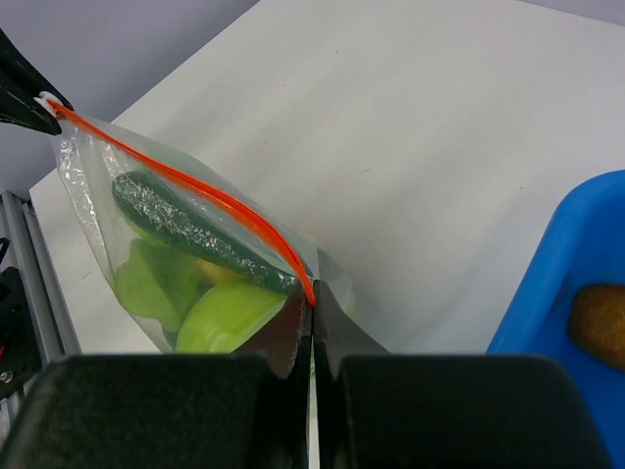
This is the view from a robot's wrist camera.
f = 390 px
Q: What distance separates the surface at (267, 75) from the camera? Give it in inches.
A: 24 in
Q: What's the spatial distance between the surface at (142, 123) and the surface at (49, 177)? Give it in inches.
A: 8 in
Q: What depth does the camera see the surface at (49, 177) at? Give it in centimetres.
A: 67 cm
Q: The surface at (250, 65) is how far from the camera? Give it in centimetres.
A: 63 cm
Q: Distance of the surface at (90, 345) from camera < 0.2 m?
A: no
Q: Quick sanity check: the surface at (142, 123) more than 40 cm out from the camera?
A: yes
